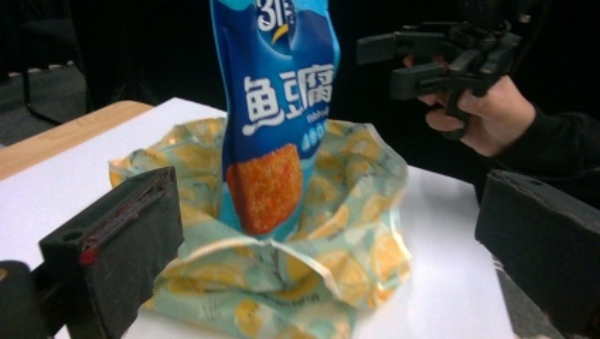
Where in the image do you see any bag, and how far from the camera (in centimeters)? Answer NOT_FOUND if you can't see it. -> (297, 260), 21 centimeters
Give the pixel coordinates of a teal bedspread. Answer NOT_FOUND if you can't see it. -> NOT_FOUND
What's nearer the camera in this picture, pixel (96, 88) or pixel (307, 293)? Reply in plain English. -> Pixel (307, 293) is nearer.
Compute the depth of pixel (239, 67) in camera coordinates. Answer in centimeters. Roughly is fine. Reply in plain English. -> Its depth is about 19 centimeters.
